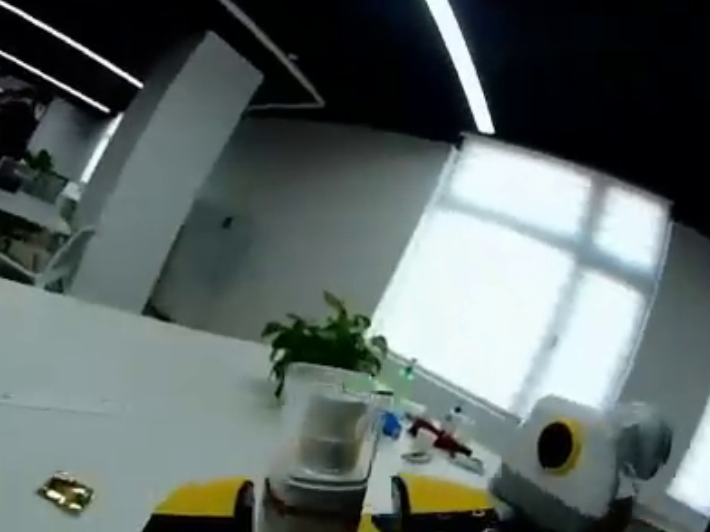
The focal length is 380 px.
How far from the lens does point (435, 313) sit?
8.522ft

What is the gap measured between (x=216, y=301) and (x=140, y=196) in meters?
1.216

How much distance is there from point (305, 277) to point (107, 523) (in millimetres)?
2759

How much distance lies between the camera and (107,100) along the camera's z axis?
4.884 metres

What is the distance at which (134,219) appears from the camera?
8.753ft

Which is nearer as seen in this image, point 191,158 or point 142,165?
point 142,165

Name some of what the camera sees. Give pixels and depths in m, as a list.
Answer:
- small gold wrapped square (66, 494): 0.305 m
- long counter (6, 395): 0.387 m

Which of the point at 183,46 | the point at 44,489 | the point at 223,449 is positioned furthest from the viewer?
the point at 183,46

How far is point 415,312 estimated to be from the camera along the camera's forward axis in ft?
8.729

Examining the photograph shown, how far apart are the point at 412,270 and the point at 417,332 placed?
0.451 meters

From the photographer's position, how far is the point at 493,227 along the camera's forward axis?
2600 millimetres

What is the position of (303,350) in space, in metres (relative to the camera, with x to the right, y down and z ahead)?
(-0.146, 0.239, 1.070)

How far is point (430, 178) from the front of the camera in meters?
2.897

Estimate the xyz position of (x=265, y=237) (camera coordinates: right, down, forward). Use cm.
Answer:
(-79.4, -25.7, 335.8)

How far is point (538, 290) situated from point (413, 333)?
3.006 feet

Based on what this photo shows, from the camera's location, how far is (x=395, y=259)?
2.804 meters

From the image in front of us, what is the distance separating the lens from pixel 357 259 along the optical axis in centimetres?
292.9

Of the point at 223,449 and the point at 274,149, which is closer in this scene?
the point at 223,449
